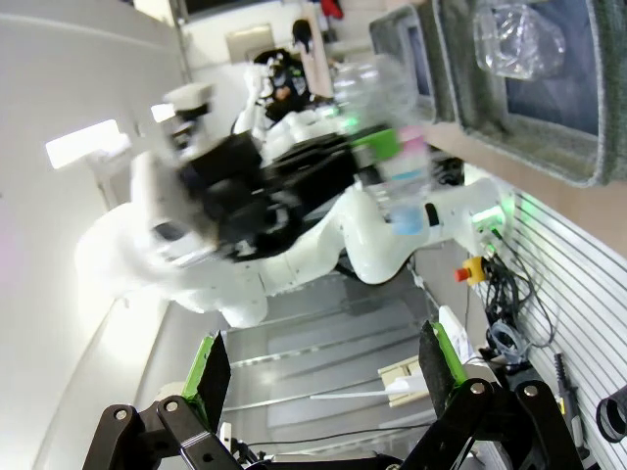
the surface at [359, 26] or the surface at [217, 73] in front:
The surface at [359, 26]
the surface at [359, 26] ↔ the surface at [307, 24] distance:
2.68m
the surface at [26, 422] distance from lens:
1.13m
the surface at [70, 207] depth:
1.89m
farther-by the surface at [15, 168] vs the surface at [456, 383]:
1.35m
